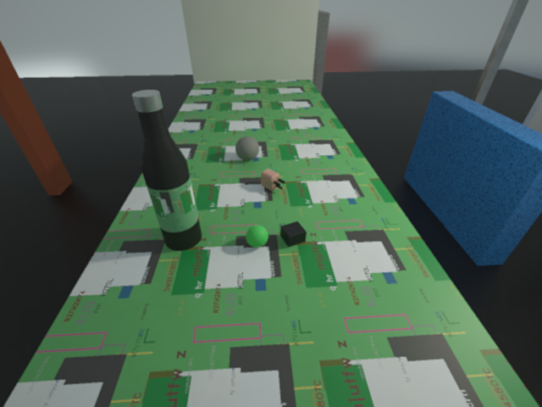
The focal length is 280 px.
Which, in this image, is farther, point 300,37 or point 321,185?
point 300,37

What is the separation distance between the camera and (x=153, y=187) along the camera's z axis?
1.214 ft

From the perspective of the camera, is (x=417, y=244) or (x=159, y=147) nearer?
(x=159, y=147)

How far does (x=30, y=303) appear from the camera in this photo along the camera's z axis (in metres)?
1.21

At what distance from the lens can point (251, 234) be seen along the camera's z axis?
42.5 centimetres

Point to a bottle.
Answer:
(167, 175)

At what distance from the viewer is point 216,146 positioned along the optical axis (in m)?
0.74

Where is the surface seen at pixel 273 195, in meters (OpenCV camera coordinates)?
(0.006, -0.016, 0.560)

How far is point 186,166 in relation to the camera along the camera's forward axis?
1.254 ft

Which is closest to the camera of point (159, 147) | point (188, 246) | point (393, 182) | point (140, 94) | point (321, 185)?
point (140, 94)

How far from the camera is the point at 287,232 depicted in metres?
0.44

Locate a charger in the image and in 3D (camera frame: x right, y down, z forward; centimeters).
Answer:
(271, 180), at (0.1, -4.6, 55.1)

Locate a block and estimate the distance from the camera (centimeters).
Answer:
[293,233], 43.6 centimeters

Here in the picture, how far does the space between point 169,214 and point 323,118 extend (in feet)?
2.18

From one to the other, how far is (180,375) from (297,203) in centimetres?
33.5

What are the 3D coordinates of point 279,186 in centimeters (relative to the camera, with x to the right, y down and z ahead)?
(1.6, -3.3, 55.9)

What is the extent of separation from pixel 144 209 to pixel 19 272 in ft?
4.29

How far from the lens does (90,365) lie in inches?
12.02

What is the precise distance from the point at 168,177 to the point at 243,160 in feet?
1.08

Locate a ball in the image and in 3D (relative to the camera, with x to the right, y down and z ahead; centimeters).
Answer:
(257, 236), at (-2.1, 4.9, 42.3)

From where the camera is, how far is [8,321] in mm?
1140
